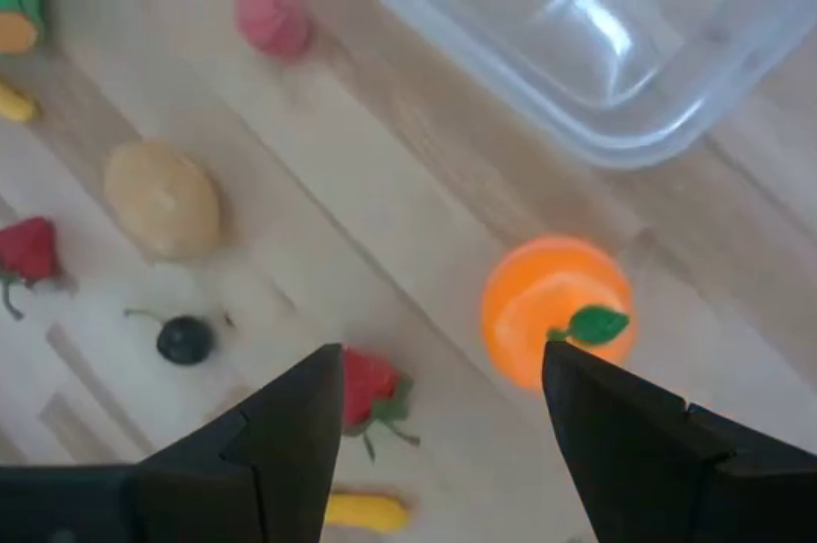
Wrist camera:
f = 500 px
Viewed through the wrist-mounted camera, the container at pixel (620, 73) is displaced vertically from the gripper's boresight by sixty-two millimetres up.
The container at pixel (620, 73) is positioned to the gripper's right.
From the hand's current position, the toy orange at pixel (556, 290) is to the right.
